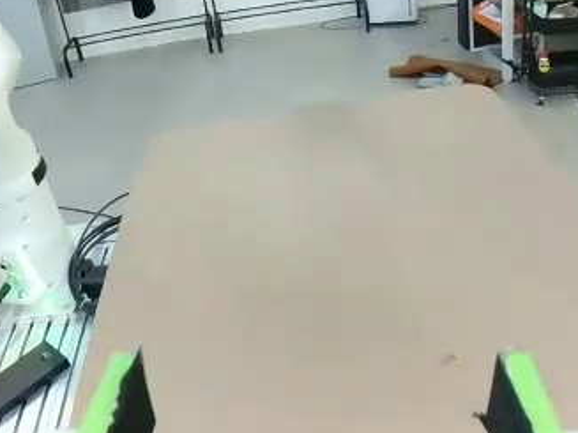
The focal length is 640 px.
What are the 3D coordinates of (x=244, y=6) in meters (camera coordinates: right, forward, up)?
(-0.302, 4.137, 1.432)

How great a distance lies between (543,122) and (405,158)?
212.7cm

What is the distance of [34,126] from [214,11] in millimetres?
1451

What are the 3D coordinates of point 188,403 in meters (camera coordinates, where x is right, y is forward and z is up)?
(-0.091, 0.552, -0.171)

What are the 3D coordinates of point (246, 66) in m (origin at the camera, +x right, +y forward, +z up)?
(-0.255, 3.713, 0.901)

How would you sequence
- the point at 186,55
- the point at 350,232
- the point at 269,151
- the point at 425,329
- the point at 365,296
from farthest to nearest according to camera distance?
the point at 186,55 → the point at 269,151 → the point at 350,232 → the point at 365,296 → the point at 425,329

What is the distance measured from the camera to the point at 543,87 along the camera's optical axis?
2878mm

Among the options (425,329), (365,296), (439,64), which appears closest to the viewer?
(425,329)

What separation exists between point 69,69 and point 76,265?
3.636m

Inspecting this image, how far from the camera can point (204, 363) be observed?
59.2 centimetres

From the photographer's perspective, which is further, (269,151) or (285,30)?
(285,30)

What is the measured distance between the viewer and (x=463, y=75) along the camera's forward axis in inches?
122.42

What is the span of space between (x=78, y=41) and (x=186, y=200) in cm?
382.4

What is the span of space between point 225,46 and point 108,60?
2.736 feet

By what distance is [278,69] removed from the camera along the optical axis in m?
3.614

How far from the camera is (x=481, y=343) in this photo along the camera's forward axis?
0.563 meters

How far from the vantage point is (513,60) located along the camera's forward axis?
10.065ft

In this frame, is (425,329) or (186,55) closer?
(425,329)

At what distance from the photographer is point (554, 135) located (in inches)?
102.39

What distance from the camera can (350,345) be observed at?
0.589 metres

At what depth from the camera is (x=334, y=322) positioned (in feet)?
2.022

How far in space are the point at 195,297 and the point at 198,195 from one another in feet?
0.702

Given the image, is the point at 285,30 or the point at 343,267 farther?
the point at 285,30
